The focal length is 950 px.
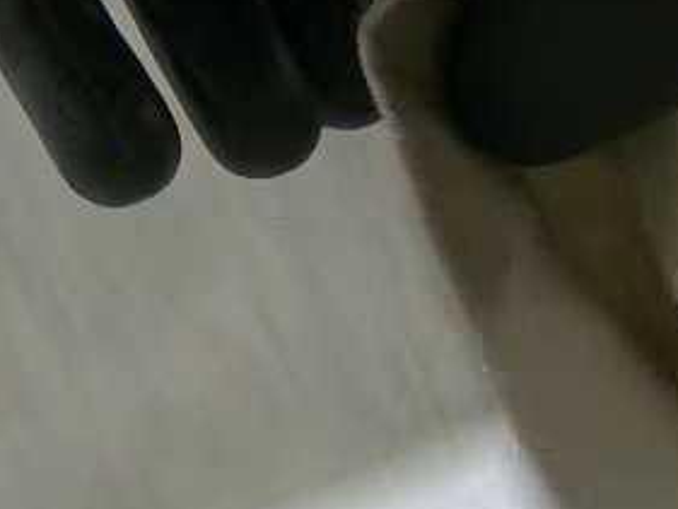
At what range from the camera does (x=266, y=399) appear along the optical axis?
0.695m

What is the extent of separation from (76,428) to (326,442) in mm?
178

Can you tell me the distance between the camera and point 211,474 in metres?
0.690

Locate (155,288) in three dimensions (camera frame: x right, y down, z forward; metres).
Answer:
(-0.127, 0.023, 0.667)

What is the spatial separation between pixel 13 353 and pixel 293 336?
0.628ft

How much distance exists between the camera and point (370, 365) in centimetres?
71.3

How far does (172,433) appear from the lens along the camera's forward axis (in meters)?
0.680

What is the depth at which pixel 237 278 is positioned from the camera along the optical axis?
68.1 cm

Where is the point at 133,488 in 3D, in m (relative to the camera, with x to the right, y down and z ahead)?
(-0.142, 0.162, 0.677)

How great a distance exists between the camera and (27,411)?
0.653 m

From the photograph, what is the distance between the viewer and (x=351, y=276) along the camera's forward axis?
0.702m

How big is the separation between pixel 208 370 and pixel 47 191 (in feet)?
0.548

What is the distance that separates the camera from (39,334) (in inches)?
25.59

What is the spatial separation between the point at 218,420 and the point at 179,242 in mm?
131

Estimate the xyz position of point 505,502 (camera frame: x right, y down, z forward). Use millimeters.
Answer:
(116, 172, 669)

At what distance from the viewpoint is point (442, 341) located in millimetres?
728
